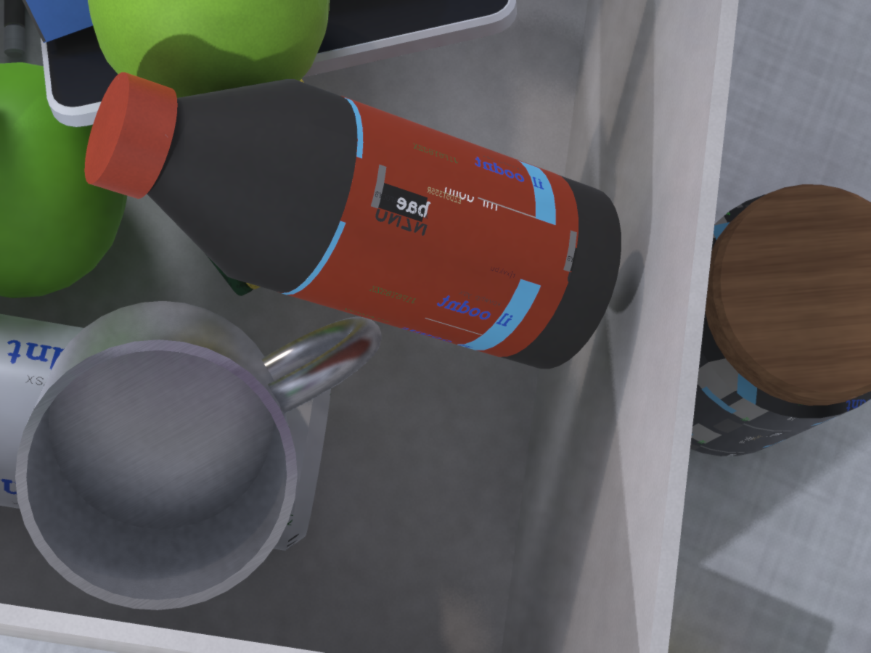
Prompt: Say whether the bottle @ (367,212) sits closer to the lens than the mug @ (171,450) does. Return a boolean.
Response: True

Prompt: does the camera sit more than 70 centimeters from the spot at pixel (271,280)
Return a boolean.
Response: False

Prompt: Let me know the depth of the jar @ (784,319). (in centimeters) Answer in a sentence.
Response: The estimated depth of the jar @ (784,319) from the camera is 51.8 centimeters.

